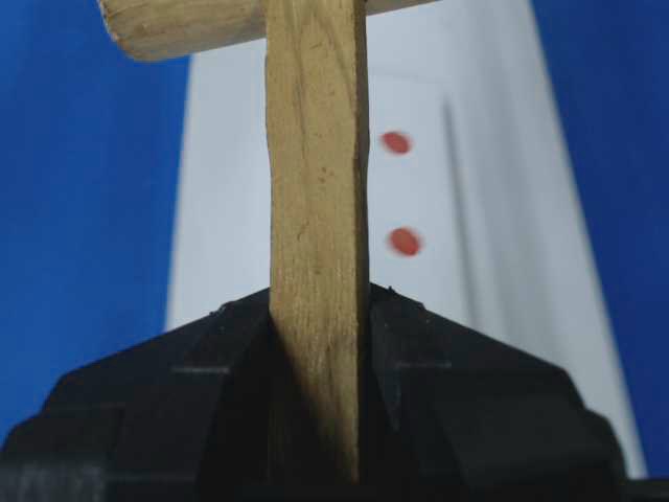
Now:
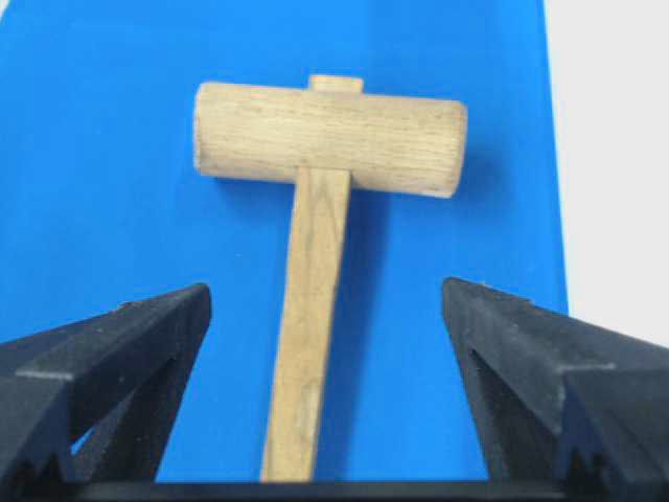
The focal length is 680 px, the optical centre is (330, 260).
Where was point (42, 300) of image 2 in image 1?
out of view
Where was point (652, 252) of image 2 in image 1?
[249, 177]
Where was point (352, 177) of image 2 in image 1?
out of view
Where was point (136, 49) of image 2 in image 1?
out of view
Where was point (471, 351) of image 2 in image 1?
on the gripper
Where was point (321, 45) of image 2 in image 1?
out of view
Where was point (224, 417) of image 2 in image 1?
out of view
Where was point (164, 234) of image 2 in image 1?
out of view
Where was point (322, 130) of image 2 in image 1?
out of view
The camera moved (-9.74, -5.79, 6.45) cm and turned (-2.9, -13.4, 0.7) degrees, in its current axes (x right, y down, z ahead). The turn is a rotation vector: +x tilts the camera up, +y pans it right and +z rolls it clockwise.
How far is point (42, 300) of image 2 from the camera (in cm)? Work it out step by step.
Same point in image 1: out of view, so can't triangulate
Depth ≈ 29.7 cm
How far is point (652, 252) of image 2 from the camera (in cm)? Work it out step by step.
Same point in image 1: (249, 177)
Lens distortion: small
With the camera's turn undone = (249, 177) rotated by (2.9, 13.4, -0.7) degrees = (408, 142)
Disparity in x = 408 - 652 = -244 px
Pixels from centre = 408 - 330 = 78 px
Depth = (focal length × move right - pixels from centre × move ahead) / disparity = (680 × (-9.74) - 78 × 6.45) / (-244) = (-6623.2 - 503.1) / (-244) = -7126.3 / (-244) = 29.2 cm
